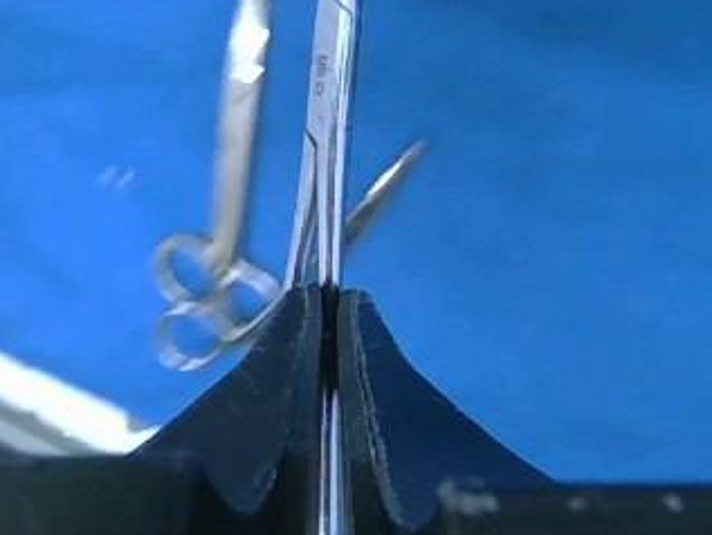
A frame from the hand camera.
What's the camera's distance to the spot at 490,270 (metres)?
About 0.249 metres from the camera.
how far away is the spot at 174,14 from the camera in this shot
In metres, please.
I'd estimate 0.252 metres.
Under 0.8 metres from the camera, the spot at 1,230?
Yes
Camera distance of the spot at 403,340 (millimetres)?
Roughly 276 millimetres.
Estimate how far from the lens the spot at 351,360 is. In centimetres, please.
It's about 11.0 centimetres away.
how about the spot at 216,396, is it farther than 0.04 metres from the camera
Yes
